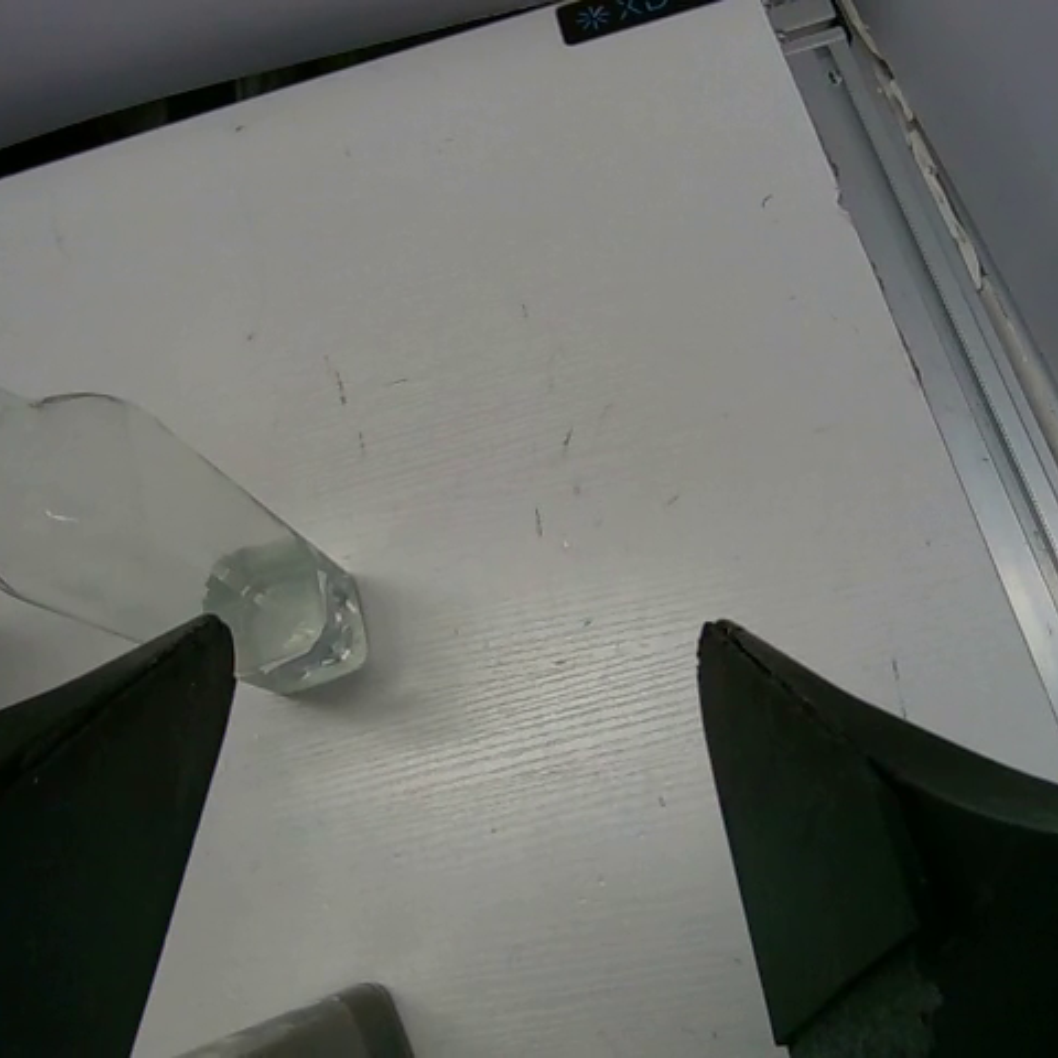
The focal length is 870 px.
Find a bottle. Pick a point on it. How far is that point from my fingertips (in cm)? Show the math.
Where the fingertips would meet: pixel (464, 638), depth: about 14.9 cm
Bottle: pixel (95, 519), depth: about 24.3 cm
Ahead = object depth - fingertip depth = 24.3 - 14.9 = 9.4 cm
Right of the fingertips: about -10.8 cm
Down from the fingertips: about -2.3 cm
Distance = sqrt(ahead^2 + right^2 + down^2) = sqrt(9.4^2 + (-10.8)^2 + (-2.3)^2) = 14.5 cm
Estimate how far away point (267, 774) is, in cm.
40.1
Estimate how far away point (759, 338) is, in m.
0.424
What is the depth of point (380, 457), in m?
0.444
